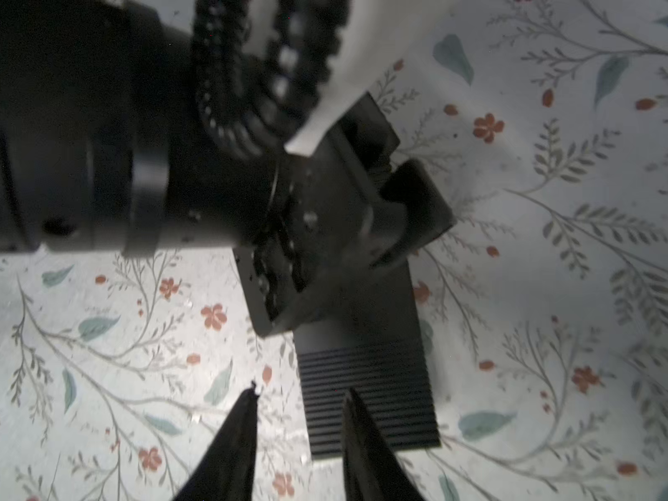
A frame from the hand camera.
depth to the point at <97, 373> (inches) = 7
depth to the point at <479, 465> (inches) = 7
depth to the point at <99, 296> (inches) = 7
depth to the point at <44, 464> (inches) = 7
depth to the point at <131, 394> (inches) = 7
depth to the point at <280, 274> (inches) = 3
